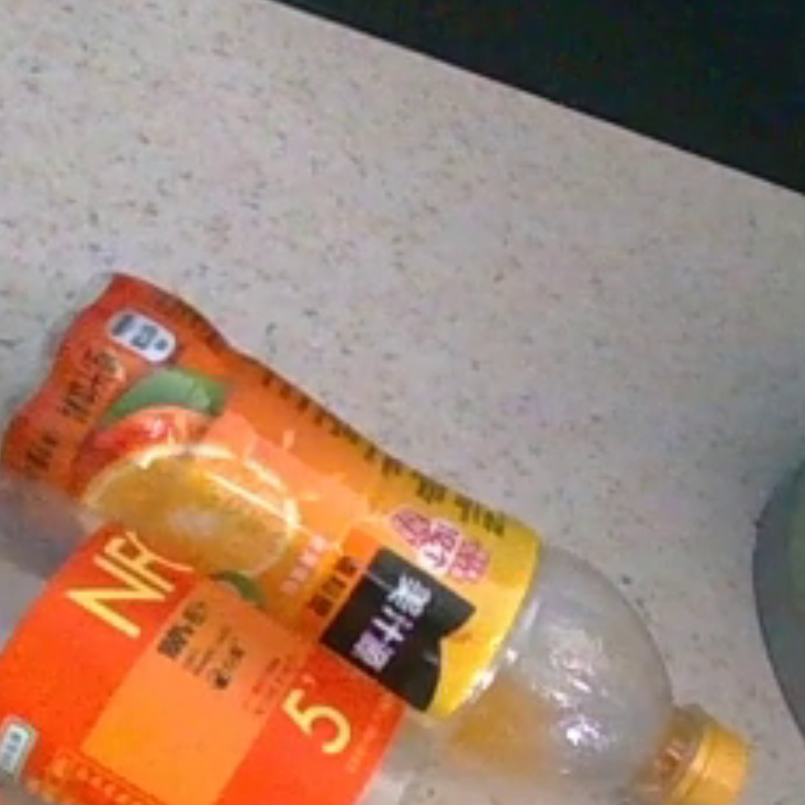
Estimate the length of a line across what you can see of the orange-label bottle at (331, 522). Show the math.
Actual size ≈ 12.0 cm
Endpoints: (55, 361), (508, 626)
Apparent size = √((508 - 55)² + (626 - 361)²) = 525 px
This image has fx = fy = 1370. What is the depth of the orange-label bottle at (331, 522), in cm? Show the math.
Distance from the camera = focal length · actual size / apparent size = 1370 · 12.0 / 525 = 31.3 cm
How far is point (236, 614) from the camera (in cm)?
28.6
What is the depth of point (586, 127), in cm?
59.9
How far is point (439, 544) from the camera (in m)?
0.327
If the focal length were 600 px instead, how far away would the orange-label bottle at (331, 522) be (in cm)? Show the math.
Distance from the camera = focal length · actual size / apparent size = 600 · 12.0 / 525 = 13.7 cm
